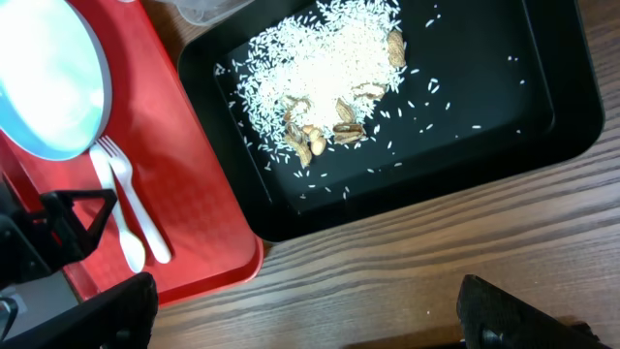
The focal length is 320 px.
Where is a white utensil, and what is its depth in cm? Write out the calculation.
Position in the image: (117, 159)
Edges: (105, 136), (168, 261)
Apparent span = sqrt((168 - 105)^2 + (261 - 136)^2) = 140 px
True span ≈ 16.0 cm
Depth = focal length * true span / apparent span = 320 * 16.0 / 140 = 36.6 cm
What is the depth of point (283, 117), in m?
0.29
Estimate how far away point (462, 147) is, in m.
0.25
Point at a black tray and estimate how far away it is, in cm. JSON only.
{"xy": [539, 116], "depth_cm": 23.4}
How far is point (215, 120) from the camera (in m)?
0.29
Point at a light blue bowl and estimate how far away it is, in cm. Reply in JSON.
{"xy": [54, 72], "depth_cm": 34.2}
